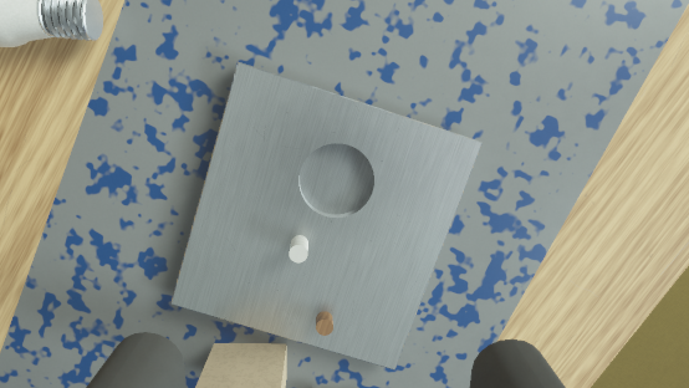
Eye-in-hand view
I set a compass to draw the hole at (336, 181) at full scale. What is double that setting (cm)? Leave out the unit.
3.1

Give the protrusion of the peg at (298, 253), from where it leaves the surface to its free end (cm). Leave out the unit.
1.4

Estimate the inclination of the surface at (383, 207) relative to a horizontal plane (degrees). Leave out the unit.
0

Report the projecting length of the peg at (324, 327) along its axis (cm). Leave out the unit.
0.8

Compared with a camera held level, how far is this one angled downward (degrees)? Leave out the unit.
79

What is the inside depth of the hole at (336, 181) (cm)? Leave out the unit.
0.6

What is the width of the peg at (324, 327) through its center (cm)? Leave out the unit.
0.7

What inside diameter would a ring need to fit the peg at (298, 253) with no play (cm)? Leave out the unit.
0.7

